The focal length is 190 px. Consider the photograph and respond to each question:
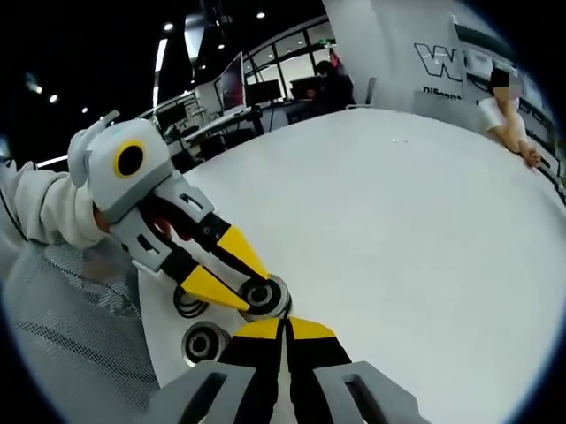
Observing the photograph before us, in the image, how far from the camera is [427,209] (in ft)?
0.58

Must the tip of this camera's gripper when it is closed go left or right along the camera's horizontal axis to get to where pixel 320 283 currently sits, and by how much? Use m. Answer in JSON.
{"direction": "right", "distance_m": 0.025}

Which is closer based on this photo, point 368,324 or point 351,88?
point 368,324

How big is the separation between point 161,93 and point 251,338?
16.214 feet

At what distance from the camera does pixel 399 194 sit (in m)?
0.21

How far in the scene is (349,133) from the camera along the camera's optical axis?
43.9cm

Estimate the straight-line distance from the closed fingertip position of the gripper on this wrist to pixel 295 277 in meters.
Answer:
0.04

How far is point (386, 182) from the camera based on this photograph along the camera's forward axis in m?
0.23

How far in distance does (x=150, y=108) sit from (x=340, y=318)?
508.9 centimetres

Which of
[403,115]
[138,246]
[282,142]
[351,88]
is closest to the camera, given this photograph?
[138,246]

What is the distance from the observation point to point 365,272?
0.472 feet

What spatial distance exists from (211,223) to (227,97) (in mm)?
789

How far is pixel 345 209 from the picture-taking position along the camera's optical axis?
0.689ft

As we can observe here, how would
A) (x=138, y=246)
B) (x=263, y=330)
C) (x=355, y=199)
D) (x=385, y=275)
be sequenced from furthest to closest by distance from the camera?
(x=355, y=199)
(x=385, y=275)
(x=138, y=246)
(x=263, y=330)

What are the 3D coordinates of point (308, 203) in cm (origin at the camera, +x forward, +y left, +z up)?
(23.4, -2.9, 2.7)

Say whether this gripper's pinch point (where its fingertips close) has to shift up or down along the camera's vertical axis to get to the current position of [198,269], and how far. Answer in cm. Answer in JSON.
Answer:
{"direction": "up", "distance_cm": 3.1}

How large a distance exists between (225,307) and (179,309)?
0.06 meters

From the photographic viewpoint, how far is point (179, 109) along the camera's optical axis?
216.0cm

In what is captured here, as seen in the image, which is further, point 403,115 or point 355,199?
point 403,115

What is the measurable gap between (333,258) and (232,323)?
106 mm

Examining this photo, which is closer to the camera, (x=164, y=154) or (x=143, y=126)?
(x=143, y=126)

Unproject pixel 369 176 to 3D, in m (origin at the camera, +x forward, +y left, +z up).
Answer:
(0.256, -0.127, 0.073)

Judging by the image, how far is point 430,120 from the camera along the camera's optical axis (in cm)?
52.2

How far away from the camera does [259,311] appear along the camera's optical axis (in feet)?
0.40

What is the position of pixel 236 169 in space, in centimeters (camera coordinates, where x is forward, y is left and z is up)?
(39.5, 10.8, 12.4)

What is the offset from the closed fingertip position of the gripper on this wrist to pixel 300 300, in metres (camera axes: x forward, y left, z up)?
(0.014, -0.008, 0.001)

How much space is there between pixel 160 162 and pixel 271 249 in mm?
134
